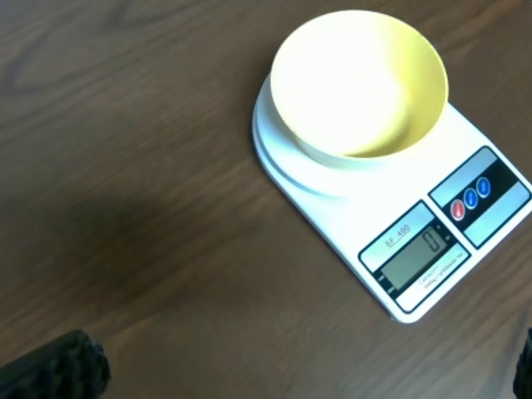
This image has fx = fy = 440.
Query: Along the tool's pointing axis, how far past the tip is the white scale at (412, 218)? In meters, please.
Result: 0.220 m.
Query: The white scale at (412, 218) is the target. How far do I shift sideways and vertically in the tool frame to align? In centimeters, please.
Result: Right by 7.2 cm / down by 8.2 cm.
